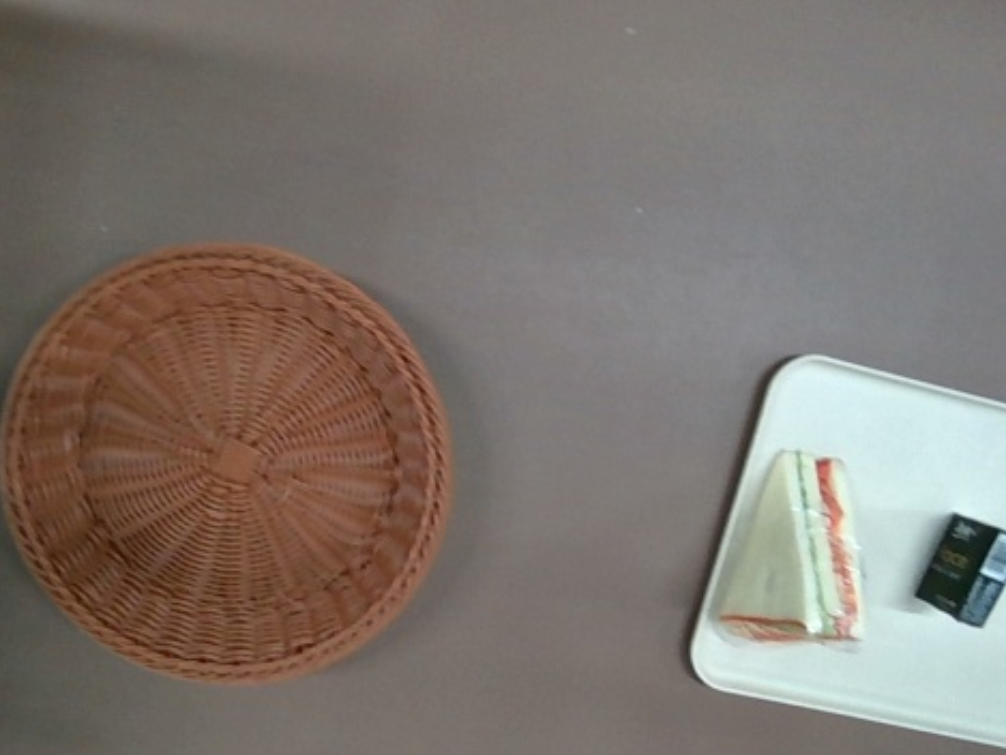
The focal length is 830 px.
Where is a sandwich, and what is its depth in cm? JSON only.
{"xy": [801, 550], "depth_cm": 56.2}
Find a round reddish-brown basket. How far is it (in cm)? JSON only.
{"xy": [224, 490], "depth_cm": 58.4}
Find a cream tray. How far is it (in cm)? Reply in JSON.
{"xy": [962, 676], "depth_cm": 66.6}
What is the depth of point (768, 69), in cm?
57.9
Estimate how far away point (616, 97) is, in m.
0.575
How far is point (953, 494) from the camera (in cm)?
63.9
